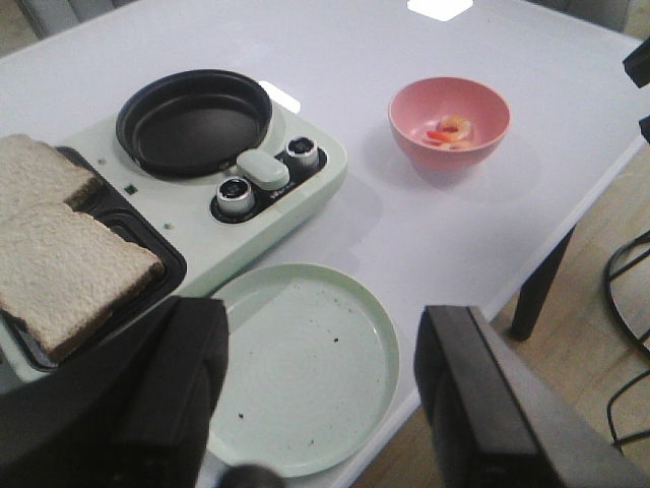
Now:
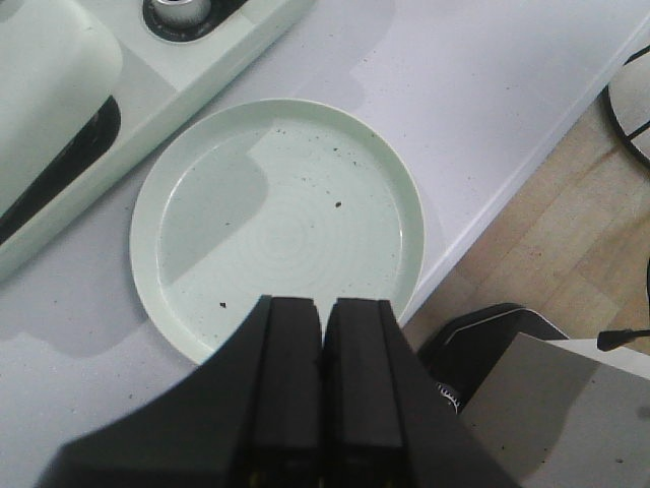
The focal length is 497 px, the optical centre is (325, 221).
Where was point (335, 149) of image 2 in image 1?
[336, 300]
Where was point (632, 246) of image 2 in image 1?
out of view
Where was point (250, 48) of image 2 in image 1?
[278, 229]
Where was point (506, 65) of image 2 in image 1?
[464, 246]
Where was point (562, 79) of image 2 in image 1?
[506, 257]
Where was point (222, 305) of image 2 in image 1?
[240, 416]
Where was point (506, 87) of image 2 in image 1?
[464, 261]
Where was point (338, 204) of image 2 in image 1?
[336, 340]
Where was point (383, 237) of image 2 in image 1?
[370, 366]
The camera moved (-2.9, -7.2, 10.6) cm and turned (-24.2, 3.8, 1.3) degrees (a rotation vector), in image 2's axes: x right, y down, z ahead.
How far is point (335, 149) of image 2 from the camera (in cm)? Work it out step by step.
Same point in image 1: (336, 300)
Lens distortion: small
Corrected for the turn = (336, 300) rotated by (24.2, -3.8, -1.3) degrees = (302, 86)
Parallax in y = 86 - 149 = -63 px
Pixels from centre = 86 - 221 = -135 px
Depth = (focal length · move down - pixels from centre · move ahead) / parallax = (497 · (-7.2) - (-135) · 10.6) / (-63) = (-3578.4 - (-1431)) / (-63) = -2147.4 / (-63) = 34.1 cm
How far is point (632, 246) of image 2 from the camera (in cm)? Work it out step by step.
Same point in image 1: out of view, so can't triangulate
Depth ≈ 115.8 cm
